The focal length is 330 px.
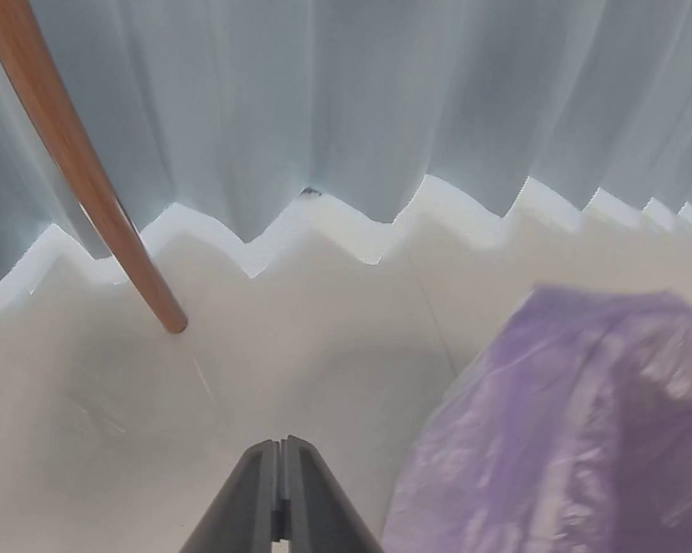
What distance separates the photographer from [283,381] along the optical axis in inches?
12.67

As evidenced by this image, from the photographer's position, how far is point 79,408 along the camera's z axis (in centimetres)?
25.7

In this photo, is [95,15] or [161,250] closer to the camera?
[95,15]

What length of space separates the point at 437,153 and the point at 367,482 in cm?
43.8

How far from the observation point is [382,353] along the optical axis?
358 millimetres

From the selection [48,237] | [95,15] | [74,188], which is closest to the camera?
[74,188]

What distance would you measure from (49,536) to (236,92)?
1.527 feet

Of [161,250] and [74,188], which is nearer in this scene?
[74,188]

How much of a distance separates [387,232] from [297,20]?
11.71 inches

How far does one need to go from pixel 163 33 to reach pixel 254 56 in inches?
3.71

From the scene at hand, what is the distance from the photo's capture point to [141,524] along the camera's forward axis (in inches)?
8.26

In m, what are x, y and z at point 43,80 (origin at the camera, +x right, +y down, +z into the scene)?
(-0.159, -0.111, 0.111)

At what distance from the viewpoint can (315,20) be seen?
0.284 metres

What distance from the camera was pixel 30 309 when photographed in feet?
1.016

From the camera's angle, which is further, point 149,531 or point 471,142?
point 471,142

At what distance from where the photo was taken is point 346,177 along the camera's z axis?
1.345 feet

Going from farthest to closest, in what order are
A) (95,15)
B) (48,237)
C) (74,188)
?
(48,237) → (95,15) → (74,188)

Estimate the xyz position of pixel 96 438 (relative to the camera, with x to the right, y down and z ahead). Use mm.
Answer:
(-244, 169, 245)

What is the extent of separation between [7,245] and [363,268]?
493mm

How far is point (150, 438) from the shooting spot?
10.23 inches

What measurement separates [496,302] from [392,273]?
0.466ft

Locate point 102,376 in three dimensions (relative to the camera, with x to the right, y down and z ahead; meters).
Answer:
(-0.264, 0.114, 0.285)

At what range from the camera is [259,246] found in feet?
1.414
